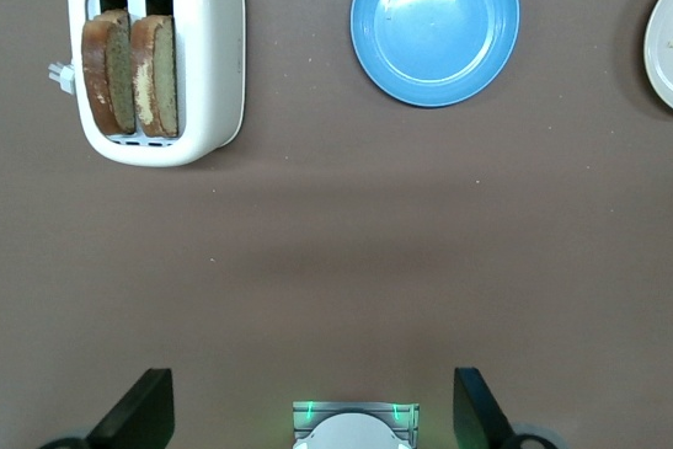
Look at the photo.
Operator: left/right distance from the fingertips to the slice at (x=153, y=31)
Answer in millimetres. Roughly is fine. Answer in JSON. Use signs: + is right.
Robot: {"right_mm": -149}
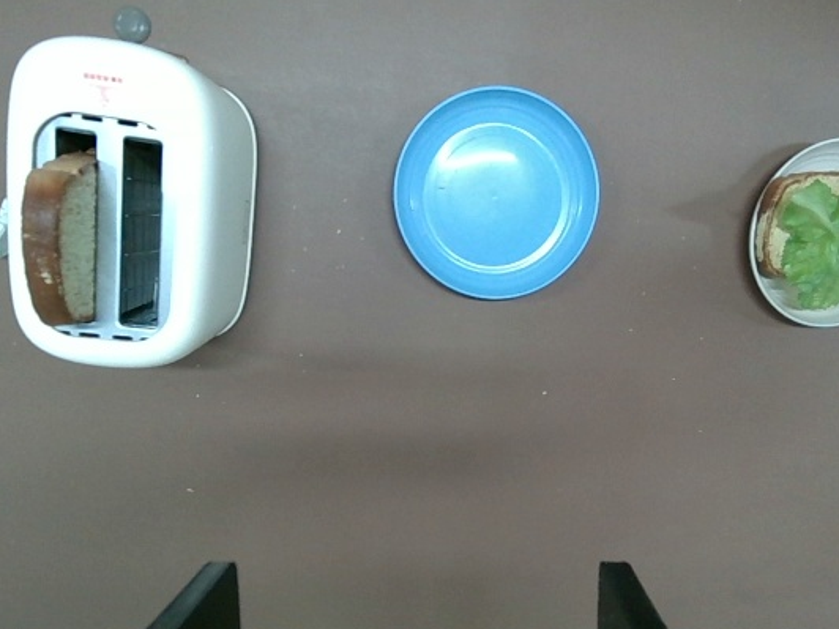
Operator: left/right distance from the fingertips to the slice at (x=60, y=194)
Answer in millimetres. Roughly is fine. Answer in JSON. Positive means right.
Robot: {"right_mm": -228}
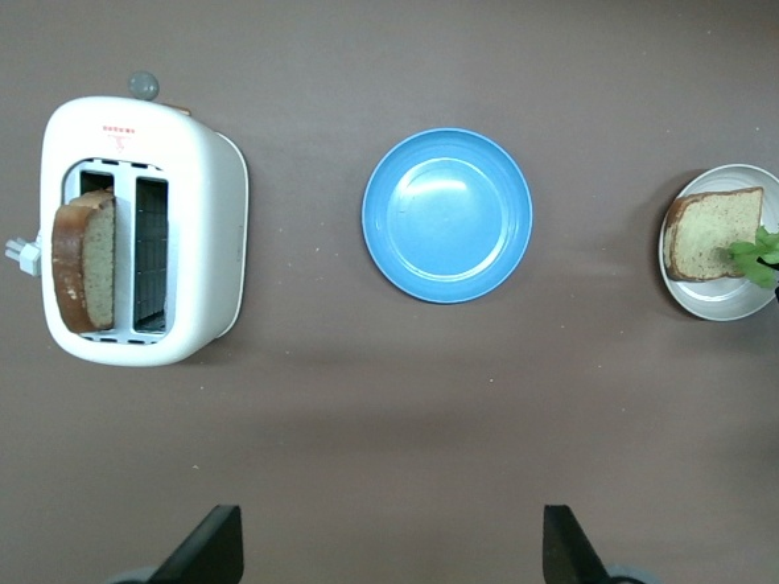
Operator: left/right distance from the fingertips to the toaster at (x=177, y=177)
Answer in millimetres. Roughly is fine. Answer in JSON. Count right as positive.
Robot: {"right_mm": -195}
